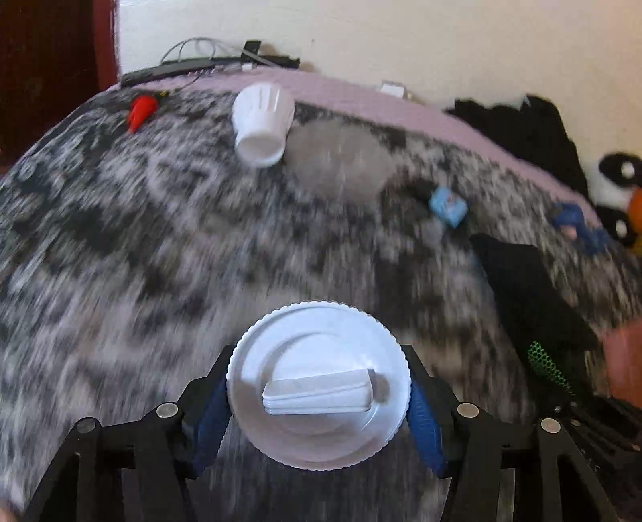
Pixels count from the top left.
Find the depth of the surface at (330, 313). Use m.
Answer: 0.090
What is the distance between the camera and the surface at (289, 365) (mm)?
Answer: 87
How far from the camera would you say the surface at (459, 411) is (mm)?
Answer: 64
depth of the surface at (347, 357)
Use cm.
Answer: 8.8
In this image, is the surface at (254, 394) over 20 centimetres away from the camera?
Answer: Nope.
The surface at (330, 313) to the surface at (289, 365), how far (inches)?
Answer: 0.9
